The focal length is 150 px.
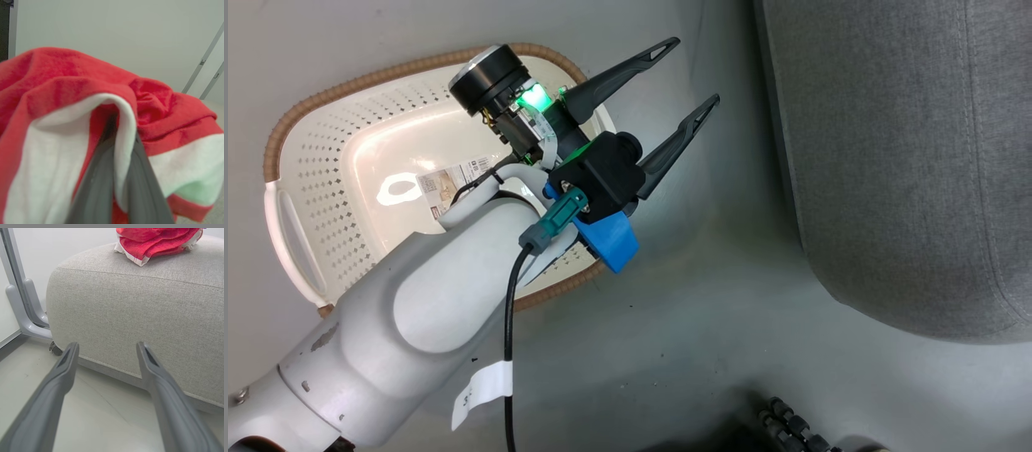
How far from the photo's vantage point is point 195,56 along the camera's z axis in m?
0.973

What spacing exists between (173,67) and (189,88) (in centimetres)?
33.1

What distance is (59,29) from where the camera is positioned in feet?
1.589

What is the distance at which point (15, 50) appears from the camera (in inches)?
18.02

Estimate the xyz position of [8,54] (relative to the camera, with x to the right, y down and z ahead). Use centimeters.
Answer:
(-30.6, -17.0, 45.5)

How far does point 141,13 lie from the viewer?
1.933 feet

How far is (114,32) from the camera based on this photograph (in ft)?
1.917

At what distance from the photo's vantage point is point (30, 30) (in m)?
0.447

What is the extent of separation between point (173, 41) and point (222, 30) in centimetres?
41.4

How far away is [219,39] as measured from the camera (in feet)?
3.025

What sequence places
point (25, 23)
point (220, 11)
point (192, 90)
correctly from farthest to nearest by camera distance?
point (192, 90)
point (220, 11)
point (25, 23)

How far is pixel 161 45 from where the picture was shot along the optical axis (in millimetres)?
752

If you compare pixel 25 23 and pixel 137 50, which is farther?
pixel 137 50

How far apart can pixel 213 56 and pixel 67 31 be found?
95.5 centimetres

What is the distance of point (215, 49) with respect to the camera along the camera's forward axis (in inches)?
37.28

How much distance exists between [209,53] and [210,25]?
0.194m

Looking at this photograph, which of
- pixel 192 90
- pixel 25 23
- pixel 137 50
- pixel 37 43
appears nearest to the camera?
pixel 25 23

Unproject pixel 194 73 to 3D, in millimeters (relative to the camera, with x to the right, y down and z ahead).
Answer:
(599, -285, 1074)

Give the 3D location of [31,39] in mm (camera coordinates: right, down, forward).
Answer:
(-241, -218, 462)

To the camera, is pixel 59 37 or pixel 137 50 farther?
pixel 137 50

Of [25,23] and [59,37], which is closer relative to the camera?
[25,23]

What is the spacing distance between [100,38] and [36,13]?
0.220 meters

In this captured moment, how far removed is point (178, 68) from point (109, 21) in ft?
1.950
